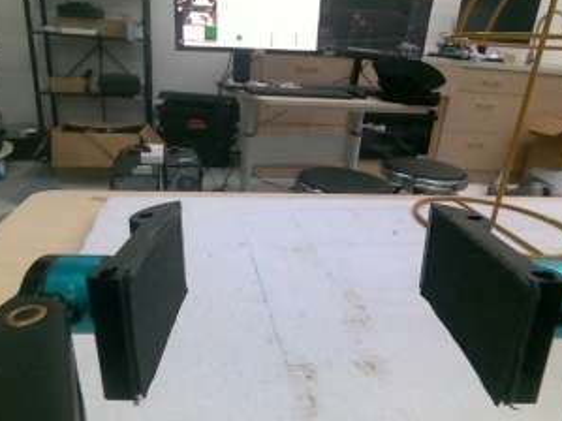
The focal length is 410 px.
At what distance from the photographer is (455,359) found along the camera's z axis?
227mm

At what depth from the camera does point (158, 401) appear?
182 millimetres

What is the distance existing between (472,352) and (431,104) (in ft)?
5.841

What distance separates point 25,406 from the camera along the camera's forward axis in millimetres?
46

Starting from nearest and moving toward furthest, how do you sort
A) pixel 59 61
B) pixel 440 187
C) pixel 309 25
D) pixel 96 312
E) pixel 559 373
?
pixel 96 312
pixel 559 373
pixel 440 187
pixel 309 25
pixel 59 61

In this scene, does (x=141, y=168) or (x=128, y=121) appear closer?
(x=141, y=168)

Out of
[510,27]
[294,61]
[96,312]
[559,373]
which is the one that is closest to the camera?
[96,312]

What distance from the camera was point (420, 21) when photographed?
75.51 inches

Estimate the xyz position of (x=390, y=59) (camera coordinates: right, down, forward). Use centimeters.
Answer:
(47.0, -65.6, 178.4)

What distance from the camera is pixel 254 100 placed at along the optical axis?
146.8cm

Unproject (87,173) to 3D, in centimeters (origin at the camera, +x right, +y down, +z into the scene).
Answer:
(-115.0, -21.8, 237.2)

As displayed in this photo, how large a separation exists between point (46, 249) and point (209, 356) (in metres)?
0.211

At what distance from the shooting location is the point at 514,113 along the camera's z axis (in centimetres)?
291.0

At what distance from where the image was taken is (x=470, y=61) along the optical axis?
2.795 m

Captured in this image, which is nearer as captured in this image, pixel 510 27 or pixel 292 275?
pixel 292 275

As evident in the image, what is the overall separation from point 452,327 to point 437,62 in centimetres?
293.1

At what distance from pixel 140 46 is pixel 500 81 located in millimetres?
2504

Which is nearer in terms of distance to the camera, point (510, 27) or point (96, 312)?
point (96, 312)

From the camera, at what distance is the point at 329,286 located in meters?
0.289

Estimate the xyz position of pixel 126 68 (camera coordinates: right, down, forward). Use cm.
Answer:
(-110.5, -101.7, 287.5)

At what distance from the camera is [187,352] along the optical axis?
21.3cm

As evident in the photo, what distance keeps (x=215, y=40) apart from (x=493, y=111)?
7.054 ft

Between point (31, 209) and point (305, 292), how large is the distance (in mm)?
313
